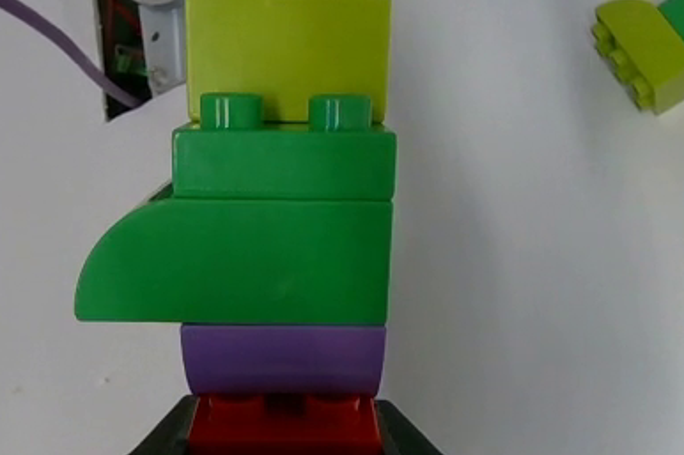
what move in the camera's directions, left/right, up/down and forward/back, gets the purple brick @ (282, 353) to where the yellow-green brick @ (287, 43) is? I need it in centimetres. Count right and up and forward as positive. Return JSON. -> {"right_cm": 0.1, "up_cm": 4.7, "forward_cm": -0.3}
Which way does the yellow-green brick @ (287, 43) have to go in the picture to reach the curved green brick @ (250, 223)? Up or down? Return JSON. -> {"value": "down"}
